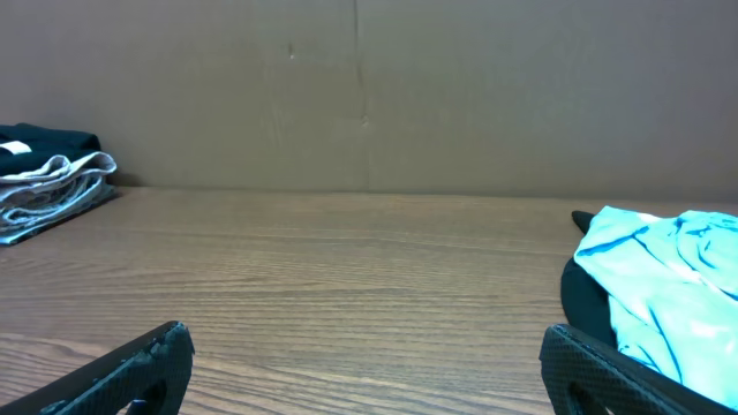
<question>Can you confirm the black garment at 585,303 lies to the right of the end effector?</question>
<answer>yes</answer>
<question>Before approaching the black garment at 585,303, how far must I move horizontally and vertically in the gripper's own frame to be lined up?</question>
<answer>21.0 cm to the right; 16.3 cm down</answer>
